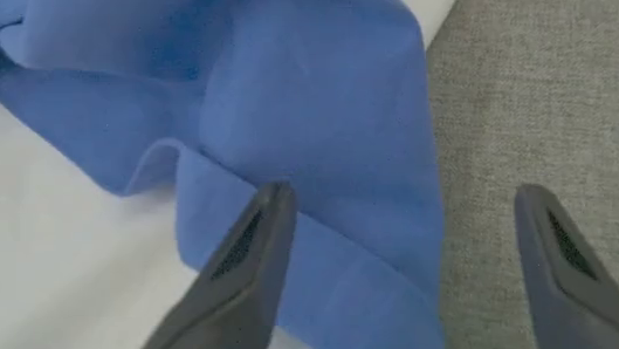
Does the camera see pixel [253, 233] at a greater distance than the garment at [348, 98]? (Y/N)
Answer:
N
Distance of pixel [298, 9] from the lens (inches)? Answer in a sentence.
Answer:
Pixel [298, 9] has a depth from the camera of 5.0 in.
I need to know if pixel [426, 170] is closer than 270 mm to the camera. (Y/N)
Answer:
Y
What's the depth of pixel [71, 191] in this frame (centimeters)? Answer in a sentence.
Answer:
From the viewpoint of this photo, pixel [71, 191] is 17.7 cm away.
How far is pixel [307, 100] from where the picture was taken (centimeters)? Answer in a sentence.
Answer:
Seen from the camera, pixel [307, 100] lies at a depth of 12.6 cm.
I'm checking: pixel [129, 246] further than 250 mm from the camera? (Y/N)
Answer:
N
